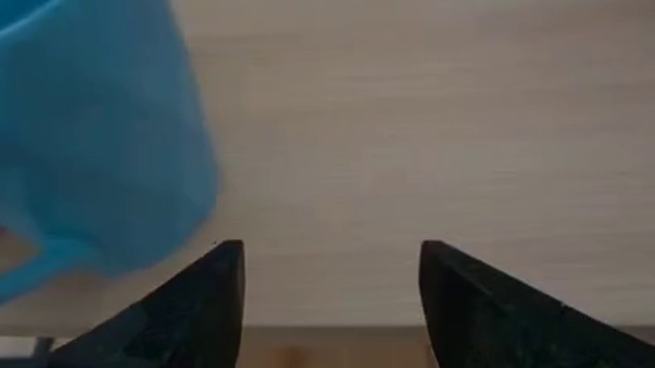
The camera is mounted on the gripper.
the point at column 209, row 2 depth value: 0.267 meters
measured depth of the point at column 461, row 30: 0.227 meters
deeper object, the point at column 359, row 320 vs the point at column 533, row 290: the point at column 359, row 320
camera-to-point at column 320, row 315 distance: 0.155 meters
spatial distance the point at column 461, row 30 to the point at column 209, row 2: 0.132 meters
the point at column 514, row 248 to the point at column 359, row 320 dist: 0.053 meters
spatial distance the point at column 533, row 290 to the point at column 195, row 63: 0.196 meters
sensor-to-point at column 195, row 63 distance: 0.237 meters
